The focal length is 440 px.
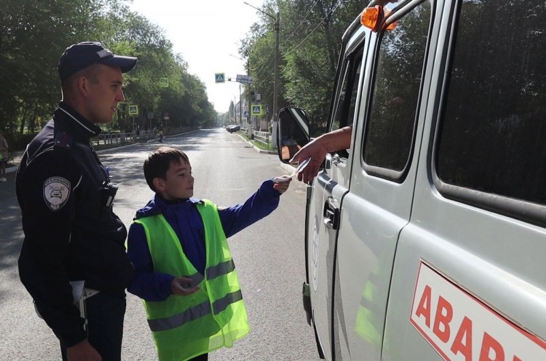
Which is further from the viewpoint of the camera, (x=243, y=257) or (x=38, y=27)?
(x=38, y=27)

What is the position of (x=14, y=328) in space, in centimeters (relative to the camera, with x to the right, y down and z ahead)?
(-220, 126, 374)

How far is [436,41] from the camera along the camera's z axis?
1255mm

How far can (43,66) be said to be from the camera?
19.4 meters

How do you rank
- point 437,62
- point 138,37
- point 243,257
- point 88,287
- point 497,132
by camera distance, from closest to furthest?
1. point 497,132
2. point 437,62
3. point 88,287
4. point 243,257
5. point 138,37

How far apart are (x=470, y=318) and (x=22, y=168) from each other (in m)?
1.55

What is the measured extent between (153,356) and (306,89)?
67.6ft

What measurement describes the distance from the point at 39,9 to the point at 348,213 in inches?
847

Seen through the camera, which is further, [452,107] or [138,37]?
[138,37]

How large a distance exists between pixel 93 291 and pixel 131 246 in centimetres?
36

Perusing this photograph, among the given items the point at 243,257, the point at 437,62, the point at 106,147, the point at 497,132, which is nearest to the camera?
the point at 497,132

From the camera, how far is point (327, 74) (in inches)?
901

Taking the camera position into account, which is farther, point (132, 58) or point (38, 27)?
point (38, 27)

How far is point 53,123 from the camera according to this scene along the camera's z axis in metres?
1.71

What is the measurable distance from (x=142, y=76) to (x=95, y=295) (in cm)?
4231

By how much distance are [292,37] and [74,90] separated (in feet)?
87.6

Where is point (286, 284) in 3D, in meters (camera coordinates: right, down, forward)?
(0.15, 1.12, 4.72)

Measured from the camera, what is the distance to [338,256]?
6.22 ft

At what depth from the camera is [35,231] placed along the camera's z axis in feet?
5.00

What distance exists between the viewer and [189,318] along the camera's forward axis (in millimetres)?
2088

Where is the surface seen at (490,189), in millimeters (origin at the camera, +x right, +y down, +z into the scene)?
(494, 20, 997)

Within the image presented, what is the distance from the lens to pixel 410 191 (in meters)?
1.32

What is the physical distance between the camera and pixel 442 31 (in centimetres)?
123
